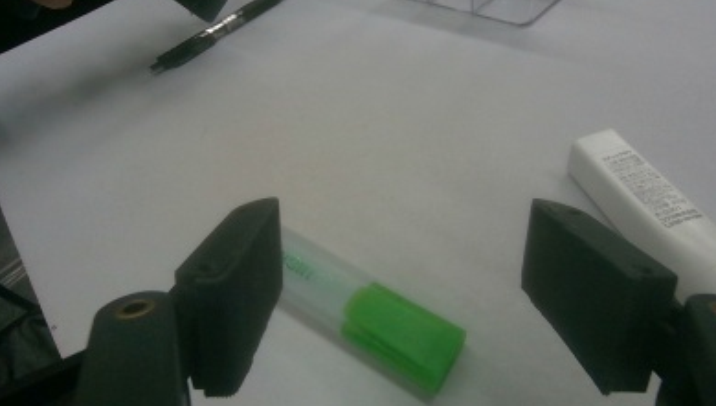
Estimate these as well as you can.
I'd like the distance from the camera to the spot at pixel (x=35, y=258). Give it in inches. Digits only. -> 8.9
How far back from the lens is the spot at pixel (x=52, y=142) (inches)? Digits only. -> 11.8
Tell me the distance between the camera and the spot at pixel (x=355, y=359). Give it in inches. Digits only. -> 6.0
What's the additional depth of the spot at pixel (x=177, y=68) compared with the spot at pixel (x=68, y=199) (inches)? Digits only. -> 3.1
